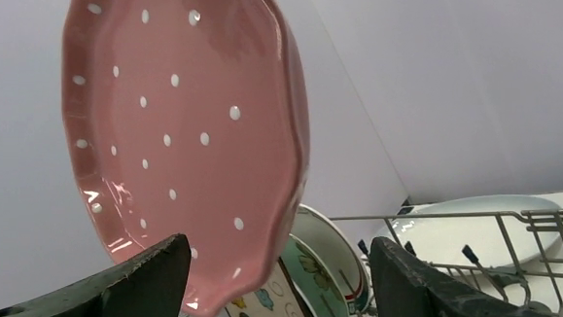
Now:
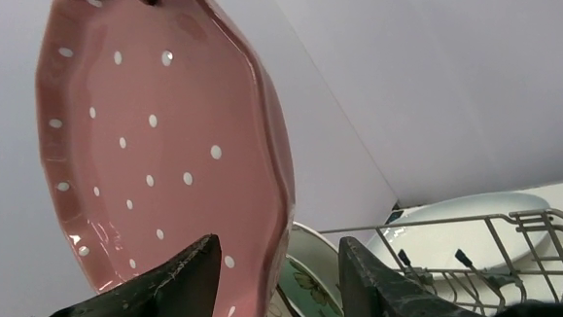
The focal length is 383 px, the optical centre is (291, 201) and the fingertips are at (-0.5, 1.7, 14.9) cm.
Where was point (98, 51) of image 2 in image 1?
[126, 9]
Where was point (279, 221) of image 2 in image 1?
[291, 184]
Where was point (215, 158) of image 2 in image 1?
[233, 120]
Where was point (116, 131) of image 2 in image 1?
[137, 90]
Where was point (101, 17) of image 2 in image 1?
out of view
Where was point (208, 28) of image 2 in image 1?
out of view
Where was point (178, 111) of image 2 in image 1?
[201, 71]
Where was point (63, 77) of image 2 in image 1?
[90, 34]
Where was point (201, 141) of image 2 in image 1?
[221, 102]
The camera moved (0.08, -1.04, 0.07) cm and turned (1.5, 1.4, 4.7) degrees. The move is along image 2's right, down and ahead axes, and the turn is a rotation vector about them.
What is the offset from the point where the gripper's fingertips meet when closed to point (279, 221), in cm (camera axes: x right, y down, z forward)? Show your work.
In image 1: (291, 184)
Lens distortion: small
Without the rotation = (291, 184) rotated by (-1.5, -1.4, -4.7) degrees = (281, 194)
Shift in y = 194 − 221 = -27 px
Pixels from centre = 194 − 201 = -7 px
Depth = (focal length × move down − pixels from centre × move ahead) / shift = (383 × (-1.04) − (-7) × 0.07) / (-27) = (-398.32 − (-0.49)) / (-27) = -397.83 / (-27) = 14.7 cm
Right of the camera = (x − centre x) × depth / focal length = (279 − 291) × 14.7 / 383 = -0.5 cm
Down from the camera = (y − centre y) × depth / focal length = (221 − 201) × 14.7 / 383 = 0.8 cm
From the fingertips = (right, down, depth) − fingertips = (-0.5, 0.8, 14.7) − (-0.5, 1.7, 14.9) = (0.0, -0.9, -0.2) cm
Is that point where the fingertips would close? maybe
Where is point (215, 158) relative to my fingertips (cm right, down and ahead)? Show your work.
In image 1: (233, 120)
Lens distortion: small
Without the rotation = (233, 120) rotated by (-1.5, -1.4, -4.7) degrees = (218, 135)
Shift in y = 135 − 158 = -23 px
Pixels from centre = 135 − 201 = -66 px
Depth = (focal length × move down − pixels from centre × move ahead) / shift = (383 × (-1.04) − (-66) × 0.07) / (-23) = (-398.32 − (-4.62)) / (-23) = -393.7 / (-23) = 17.1 cm
Right of the camera = (x − centre x) × depth / focal length = (215 − 291) × 17.1 / 383 = -3.4 cm
Down from the camera = (y − centre y) × depth / focal length = (158 − 201) × 17.1 / 383 = -1.9 cm
From the fingertips = (right, down, depth) − fingertips = (-3.4, -1.9, 17.1) − (-0.5, 1.7, 14.9) = (-2.9, -3.6, 2.2) cm
Is that point where the fingertips would close? no
